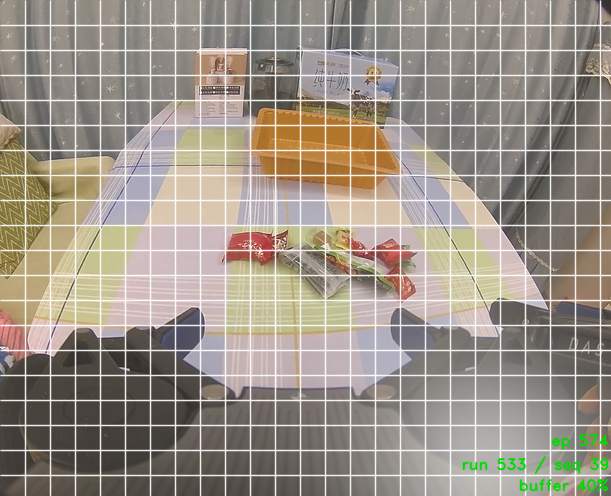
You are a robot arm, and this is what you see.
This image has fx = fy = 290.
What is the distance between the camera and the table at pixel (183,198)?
44.7cm
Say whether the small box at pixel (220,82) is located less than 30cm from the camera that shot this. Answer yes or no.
no
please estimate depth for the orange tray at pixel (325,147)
62.3cm
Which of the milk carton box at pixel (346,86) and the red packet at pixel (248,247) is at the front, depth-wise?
the red packet
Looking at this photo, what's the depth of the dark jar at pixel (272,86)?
67.6cm
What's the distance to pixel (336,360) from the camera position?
28.7cm
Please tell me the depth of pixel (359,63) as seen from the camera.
64.7cm
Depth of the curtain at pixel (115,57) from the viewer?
66.8cm
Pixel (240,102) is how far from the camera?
69.1cm
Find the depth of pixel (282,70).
65.1cm
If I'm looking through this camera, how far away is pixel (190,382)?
6.2cm
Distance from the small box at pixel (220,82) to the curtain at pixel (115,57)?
47.8cm
